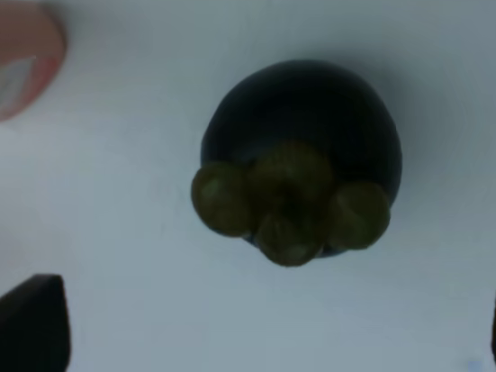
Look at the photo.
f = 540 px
jaw alignment to the mangosteen near (299, 160):
5mm right; 18mm up
the mangosteen near (299, 160) distance along gripper axis:
38mm
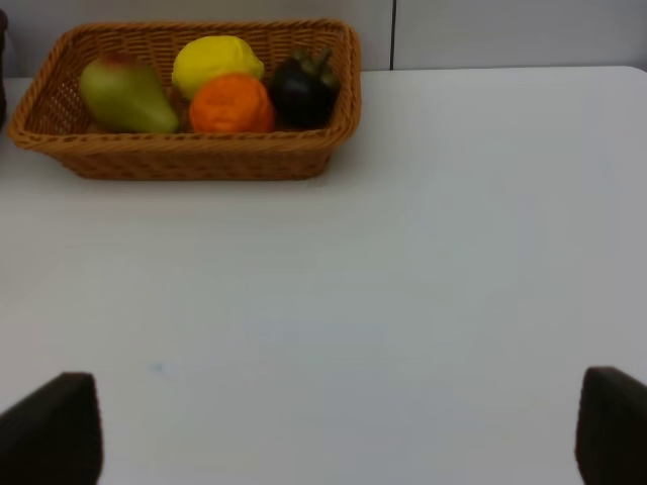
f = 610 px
the fruit basket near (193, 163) distance along gripper axis:
420mm
